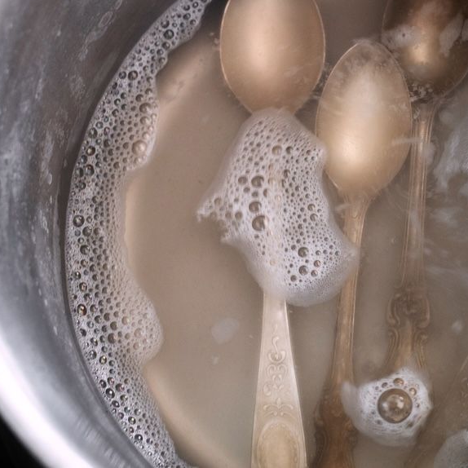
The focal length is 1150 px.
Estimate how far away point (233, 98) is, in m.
0.352
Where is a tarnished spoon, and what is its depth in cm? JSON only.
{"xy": [427, 78], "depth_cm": 34.9}
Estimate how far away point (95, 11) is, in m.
0.321
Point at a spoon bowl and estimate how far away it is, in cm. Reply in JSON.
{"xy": [364, 121], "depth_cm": 34.5}
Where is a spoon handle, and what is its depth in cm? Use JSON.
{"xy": [413, 271], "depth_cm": 33.6}
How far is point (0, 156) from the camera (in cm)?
29.6
